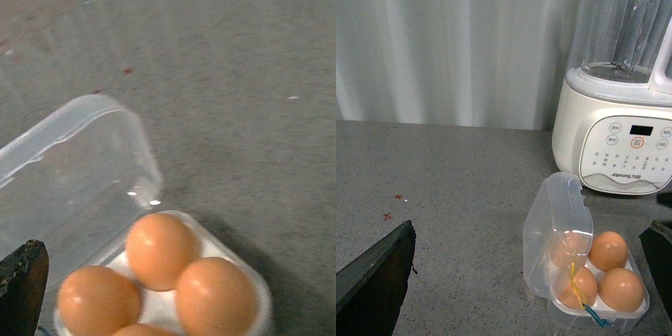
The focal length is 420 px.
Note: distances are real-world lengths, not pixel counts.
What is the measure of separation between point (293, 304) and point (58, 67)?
1.408 ft

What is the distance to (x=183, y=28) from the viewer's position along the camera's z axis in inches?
20.25

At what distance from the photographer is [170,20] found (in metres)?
0.541

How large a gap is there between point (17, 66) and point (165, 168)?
348 mm

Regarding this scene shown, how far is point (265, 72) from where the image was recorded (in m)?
0.400

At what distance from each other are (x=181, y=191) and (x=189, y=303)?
5.39 inches

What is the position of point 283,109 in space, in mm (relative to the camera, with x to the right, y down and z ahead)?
(99, -50, 356)

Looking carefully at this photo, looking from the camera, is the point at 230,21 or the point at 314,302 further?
the point at 230,21

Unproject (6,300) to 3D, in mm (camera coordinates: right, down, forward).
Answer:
(-30, 25, 80)

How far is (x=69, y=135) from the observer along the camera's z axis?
19.6cm

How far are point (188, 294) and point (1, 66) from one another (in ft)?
1.706

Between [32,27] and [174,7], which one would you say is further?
[32,27]

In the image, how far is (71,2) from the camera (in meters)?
0.701

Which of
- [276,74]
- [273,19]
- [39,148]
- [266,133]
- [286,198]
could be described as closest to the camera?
[39,148]

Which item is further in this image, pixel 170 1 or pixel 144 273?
pixel 170 1

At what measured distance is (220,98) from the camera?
1.297 ft

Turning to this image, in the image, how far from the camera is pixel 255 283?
0.215 meters

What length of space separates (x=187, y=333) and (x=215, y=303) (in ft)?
0.079

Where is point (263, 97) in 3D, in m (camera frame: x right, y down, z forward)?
(0.086, -0.063, 0.376)

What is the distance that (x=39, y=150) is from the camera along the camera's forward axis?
0.630 ft

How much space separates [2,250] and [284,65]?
0.986ft

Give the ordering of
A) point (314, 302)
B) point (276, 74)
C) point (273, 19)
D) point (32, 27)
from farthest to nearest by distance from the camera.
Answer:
point (32, 27), point (273, 19), point (276, 74), point (314, 302)

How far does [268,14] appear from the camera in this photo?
0.471 meters
